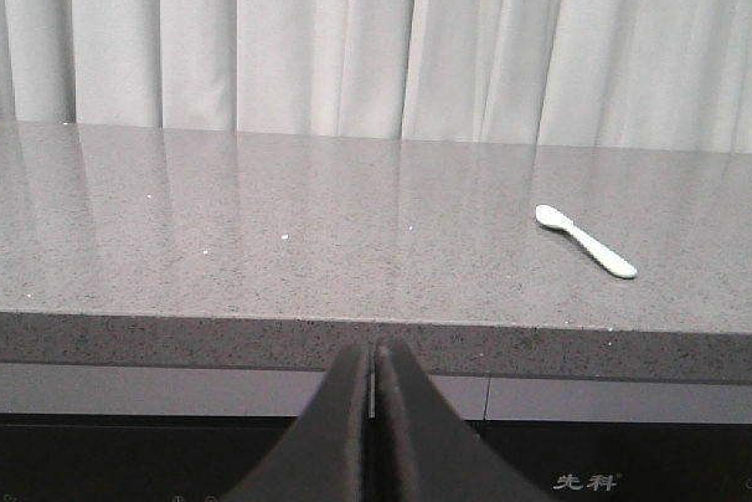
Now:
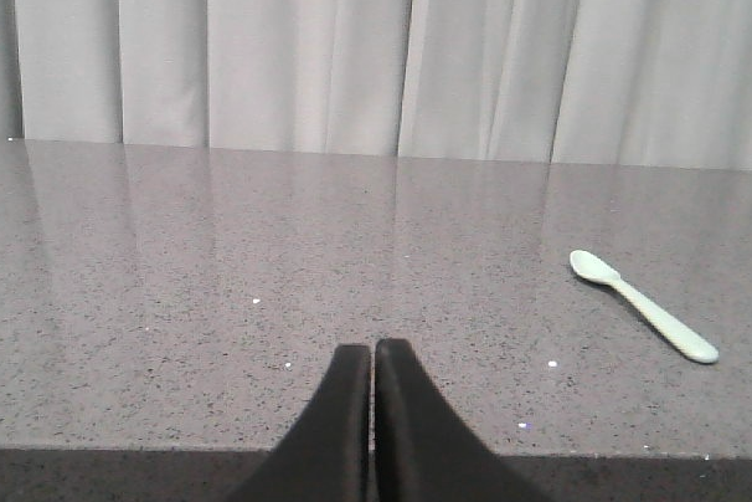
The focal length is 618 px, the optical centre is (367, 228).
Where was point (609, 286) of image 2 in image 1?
[564, 230]
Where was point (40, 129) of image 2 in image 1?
[91, 115]
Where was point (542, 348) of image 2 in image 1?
[503, 268]
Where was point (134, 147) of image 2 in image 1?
[172, 131]
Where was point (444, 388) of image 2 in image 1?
[426, 289]
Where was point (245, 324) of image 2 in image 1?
[278, 251]
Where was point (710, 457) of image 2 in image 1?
[612, 329]
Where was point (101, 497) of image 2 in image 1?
[183, 352]
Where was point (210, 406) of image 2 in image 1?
[257, 295]
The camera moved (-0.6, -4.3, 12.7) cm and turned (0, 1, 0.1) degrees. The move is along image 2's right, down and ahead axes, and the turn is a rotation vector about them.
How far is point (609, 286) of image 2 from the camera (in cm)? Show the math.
In image 1: (564, 230)
Lens distortion: small
Corrected for the turn = (564, 230) rotated by (0, -1, -0.1) degrees = (552, 230)
Shift in x = 552 − 609 = -57 px
Pixels from centre = 552 − 367 = 185 px
Depth = (focal length × move right − pixels from centre × move ahead) / shift = (618 × (-0.6) − 185 × 12.7) / (-57) = (-370.8 − 2349.5) / (-57) = -2720.3 / (-57) = 47.7 cm
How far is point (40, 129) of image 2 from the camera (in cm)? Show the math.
In image 1: (91, 115)
Lens distortion: small
Corrected for the turn = (91, 115) rotated by (0, -1, -0.1) degrees = (78, 115)
Shift in x = 78 − 40 = 38 px
Pixels from centre = 78 − 367 = -289 px
Depth = (focal length × move right − pixels from centre × move ahead) / shift = (618 × (-0.6) − (-289) × 12.7) / 38 = (-370.8 − (-3670.3)) / 38 = 3299.5 / 38 = 86.8 cm
